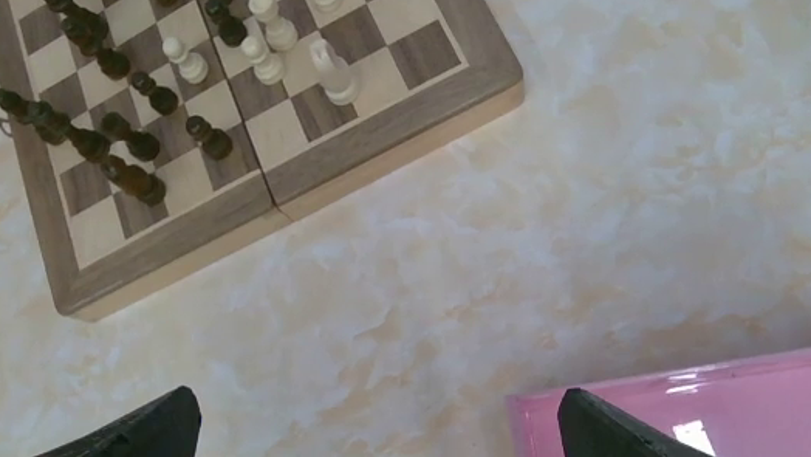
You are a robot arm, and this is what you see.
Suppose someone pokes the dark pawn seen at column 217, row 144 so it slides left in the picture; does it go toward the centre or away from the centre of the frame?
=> Away from the centre
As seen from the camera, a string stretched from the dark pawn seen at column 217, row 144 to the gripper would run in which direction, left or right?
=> Right
